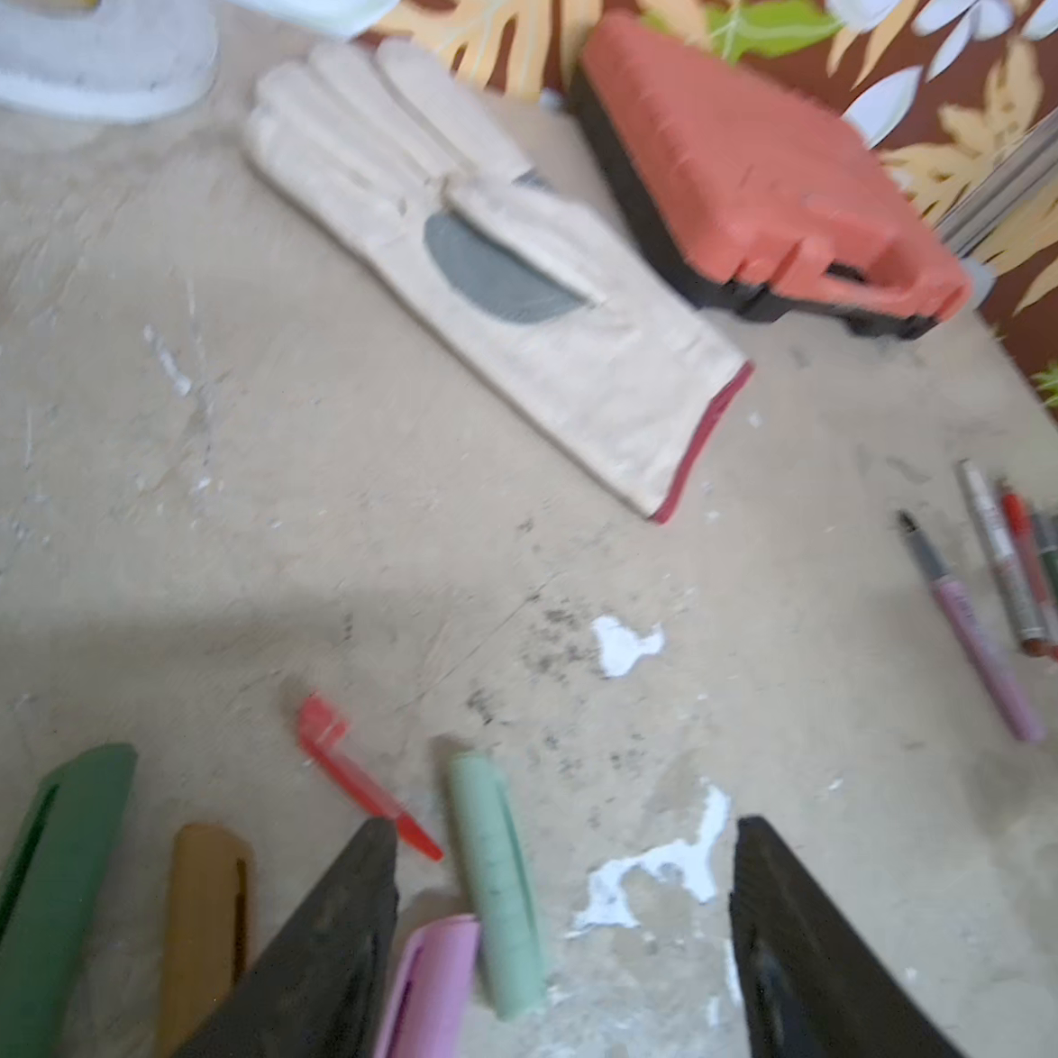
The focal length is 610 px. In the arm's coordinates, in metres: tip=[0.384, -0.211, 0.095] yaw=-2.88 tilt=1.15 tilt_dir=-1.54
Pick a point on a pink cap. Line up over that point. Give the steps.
Pink cap: at (434, 978)
Where the gripper would land: (424, 901)
Error right in the image ~ 0.001 m
Error up in the image ~ -0.015 m
Image right, in the arm's axes = (cos(yaw), sin(yaw)) = (cos(-2.88), sin(-2.88)) = (-0.966, -0.259)
Image up, in the arm's axes = (-sin(yaw), cos(yaw)) = (0.259, -0.966)
Move = error right * image right + error up * image up = 0.001 * (-0.966, -0.259) + (-0.015) * (0.259, -0.966) = (-0.005, 0.014) m
Target = tip + move = (0.384, -0.211) + (-0.005, 0.014) = (0.379, -0.197) m
Length of the move = sqrt((-0.005)**2 + 0.014**2) = 0.015 m
Lined up to begin with (within 0.02 m)? 0.015 < 0.02, so yes
